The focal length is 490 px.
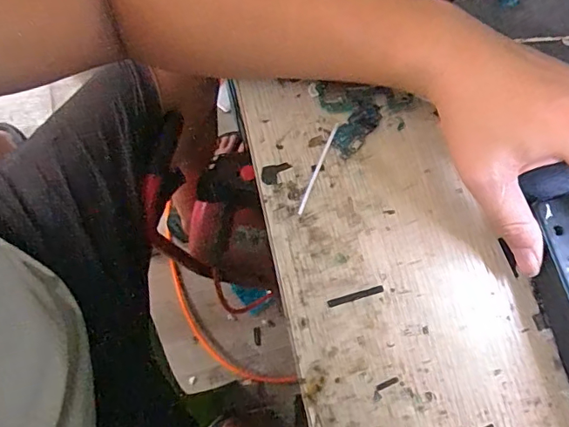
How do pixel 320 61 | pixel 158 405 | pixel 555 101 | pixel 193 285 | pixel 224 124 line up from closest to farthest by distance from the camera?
pixel 555 101 < pixel 320 61 < pixel 158 405 < pixel 193 285 < pixel 224 124

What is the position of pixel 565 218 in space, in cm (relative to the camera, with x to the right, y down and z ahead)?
(16.9, 0.3, 28.3)

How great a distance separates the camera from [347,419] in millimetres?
297

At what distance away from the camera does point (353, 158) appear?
33.4 centimetres

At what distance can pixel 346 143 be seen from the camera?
335 mm

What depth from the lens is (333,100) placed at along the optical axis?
34.0 cm

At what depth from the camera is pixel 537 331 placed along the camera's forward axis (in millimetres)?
305

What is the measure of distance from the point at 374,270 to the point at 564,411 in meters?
0.140

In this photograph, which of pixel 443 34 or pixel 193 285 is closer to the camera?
pixel 443 34

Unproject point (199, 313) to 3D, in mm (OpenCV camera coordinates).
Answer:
(-170, 201, 1031)

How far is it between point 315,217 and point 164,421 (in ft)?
1.288

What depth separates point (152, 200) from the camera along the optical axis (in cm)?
61.5

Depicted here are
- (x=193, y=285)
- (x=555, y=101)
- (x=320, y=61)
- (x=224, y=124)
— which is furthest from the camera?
(x=224, y=124)

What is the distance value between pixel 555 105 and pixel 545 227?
0.242 ft

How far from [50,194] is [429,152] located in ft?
1.418

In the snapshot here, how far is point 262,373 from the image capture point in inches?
39.65

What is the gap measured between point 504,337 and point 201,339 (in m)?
0.795

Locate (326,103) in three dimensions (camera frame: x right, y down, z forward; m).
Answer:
(0.030, -0.079, 0.341)

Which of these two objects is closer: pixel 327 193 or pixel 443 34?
pixel 443 34

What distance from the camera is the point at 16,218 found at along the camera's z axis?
1.817 feet

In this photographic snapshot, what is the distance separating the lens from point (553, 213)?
0.284m

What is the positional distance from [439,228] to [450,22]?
0.435ft

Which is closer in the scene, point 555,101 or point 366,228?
point 555,101
